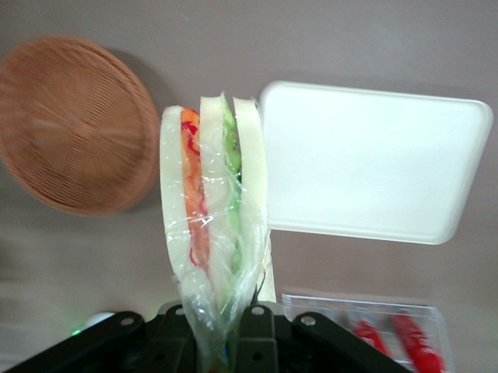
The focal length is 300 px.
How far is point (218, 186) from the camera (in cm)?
13.1
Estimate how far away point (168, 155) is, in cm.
13.5
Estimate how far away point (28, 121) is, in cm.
53.4
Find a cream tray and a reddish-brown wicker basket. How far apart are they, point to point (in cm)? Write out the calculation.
Cream tray: pixel (370, 164), depth ≈ 53.5 cm
Reddish-brown wicker basket: pixel (70, 123), depth ≈ 53.2 cm
Difference in the image plane ≈ 53.8 cm
Depth difference = 53.5 − 53.2 = 0.3 cm
Straight-line distance = √(difference in the image plane² + depth difference²) = √(53.8² + 0.3²) = 53.8 cm
